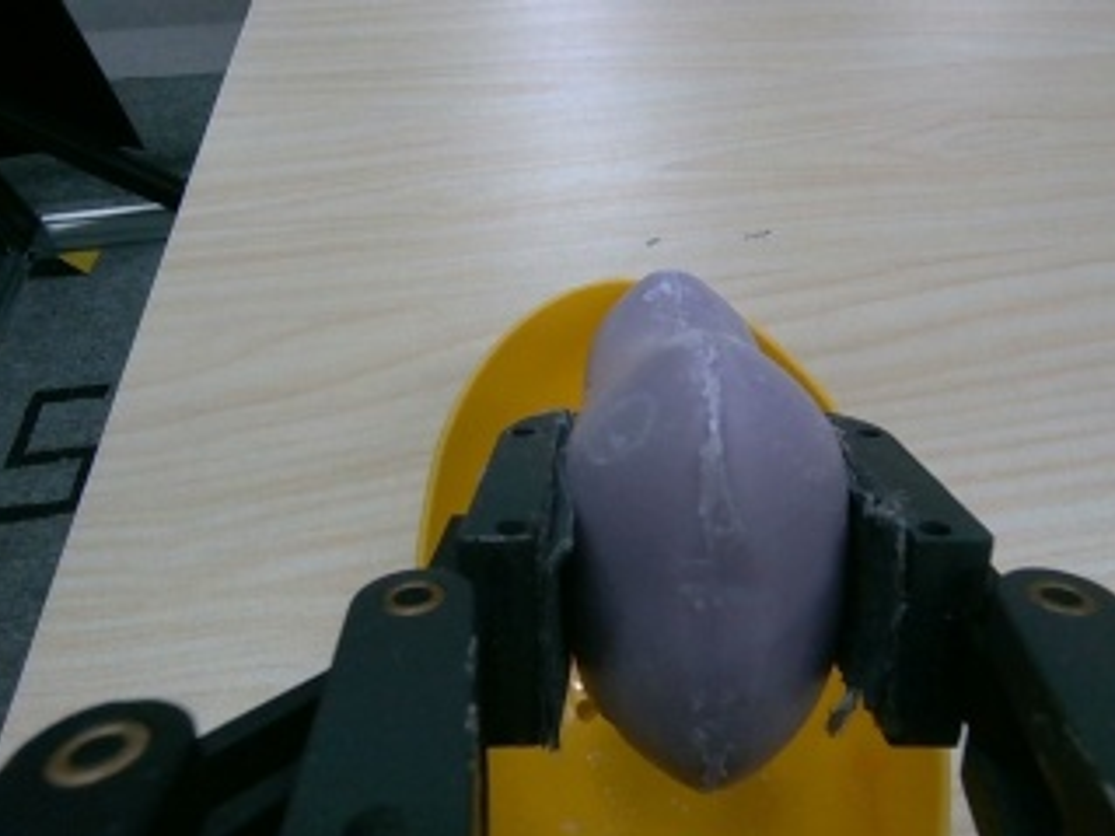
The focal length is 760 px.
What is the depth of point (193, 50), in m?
1.510
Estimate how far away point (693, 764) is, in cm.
7.8
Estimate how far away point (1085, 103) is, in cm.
28.3
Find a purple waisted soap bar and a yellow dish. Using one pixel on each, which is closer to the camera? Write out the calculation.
Purple waisted soap bar: at (704, 449), depth ≈ 7.5 cm
Yellow dish: at (554, 802), depth ≈ 14.9 cm
Compare the depths: 7.5 < 14.9
Answer: purple waisted soap bar
